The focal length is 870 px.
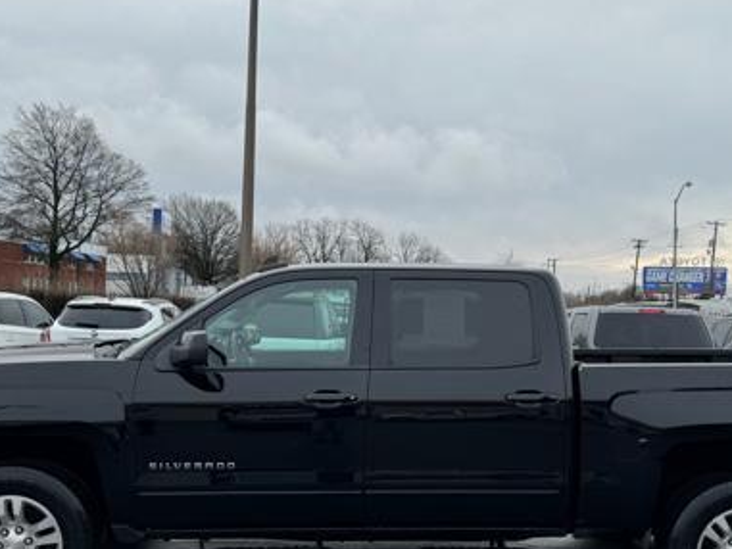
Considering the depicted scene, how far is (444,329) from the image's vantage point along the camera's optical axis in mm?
4758

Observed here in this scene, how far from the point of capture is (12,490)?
4.54 m

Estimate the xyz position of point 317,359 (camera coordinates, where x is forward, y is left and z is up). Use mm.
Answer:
(4665, 257, -460)

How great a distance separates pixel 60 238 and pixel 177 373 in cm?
5022

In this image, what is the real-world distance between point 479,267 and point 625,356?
2006 mm

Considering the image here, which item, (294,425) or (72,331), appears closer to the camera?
(294,425)

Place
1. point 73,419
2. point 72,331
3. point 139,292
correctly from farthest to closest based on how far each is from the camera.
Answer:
point 139,292, point 72,331, point 73,419

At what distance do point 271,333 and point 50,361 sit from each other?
3.86ft

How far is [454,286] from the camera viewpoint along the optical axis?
15.8ft

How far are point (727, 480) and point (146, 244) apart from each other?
210 feet

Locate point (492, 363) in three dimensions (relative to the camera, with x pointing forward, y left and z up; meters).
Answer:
(4.68, -0.69, -0.48)

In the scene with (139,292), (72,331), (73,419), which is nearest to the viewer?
(73,419)

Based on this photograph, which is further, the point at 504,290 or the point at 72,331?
the point at 72,331

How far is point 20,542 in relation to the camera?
4.56m

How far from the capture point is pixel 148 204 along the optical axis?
54.2 meters

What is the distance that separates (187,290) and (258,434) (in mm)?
68033

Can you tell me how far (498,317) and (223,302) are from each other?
150 cm

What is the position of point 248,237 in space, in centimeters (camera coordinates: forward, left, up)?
(1641, 219, 69)

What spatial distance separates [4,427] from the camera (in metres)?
4.55

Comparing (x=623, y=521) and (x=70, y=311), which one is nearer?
(x=623, y=521)

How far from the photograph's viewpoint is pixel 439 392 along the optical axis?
4.58 m

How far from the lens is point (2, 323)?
1234 cm

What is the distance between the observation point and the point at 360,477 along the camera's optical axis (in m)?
4.54
